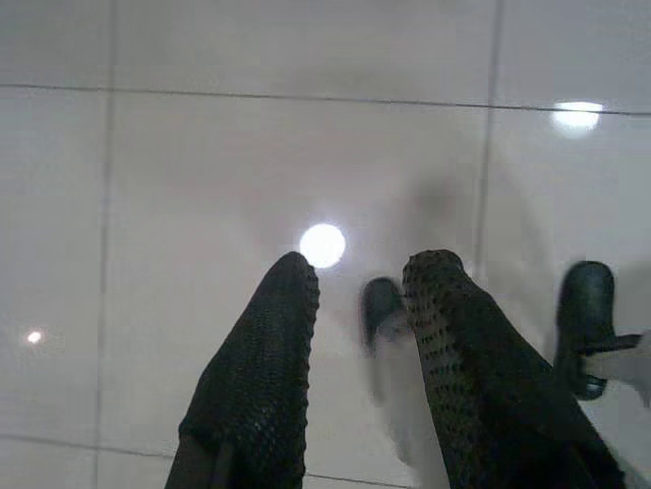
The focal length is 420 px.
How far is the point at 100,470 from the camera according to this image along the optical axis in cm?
64.6

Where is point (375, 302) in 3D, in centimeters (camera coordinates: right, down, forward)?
(6.4, 7.4, 55.1)

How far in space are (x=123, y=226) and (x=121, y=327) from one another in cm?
15.5

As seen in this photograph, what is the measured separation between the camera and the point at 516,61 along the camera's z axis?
0.546 m

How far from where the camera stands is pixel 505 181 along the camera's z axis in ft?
1.823

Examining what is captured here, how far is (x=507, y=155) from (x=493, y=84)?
97 mm

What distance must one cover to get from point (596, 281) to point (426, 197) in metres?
0.240

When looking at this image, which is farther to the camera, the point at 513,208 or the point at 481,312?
the point at 513,208

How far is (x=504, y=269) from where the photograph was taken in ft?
1.838

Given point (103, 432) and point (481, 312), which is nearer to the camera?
point (481, 312)

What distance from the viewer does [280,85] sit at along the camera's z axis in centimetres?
57.8

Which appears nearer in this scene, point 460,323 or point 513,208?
point 460,323

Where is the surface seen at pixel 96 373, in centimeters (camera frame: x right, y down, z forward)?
(-36.1, 19.8, 64.3)

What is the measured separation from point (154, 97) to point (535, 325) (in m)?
0.630

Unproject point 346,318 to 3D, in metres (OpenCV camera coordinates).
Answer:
(0.026, 0.102, 0.584)

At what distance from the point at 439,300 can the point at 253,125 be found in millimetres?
552

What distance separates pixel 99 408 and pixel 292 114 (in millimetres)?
538

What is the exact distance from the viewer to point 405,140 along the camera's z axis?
567 millimetres

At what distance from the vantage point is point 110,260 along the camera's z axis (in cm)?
63.1

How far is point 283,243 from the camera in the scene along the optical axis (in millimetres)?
591

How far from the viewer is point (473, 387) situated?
0.207ft
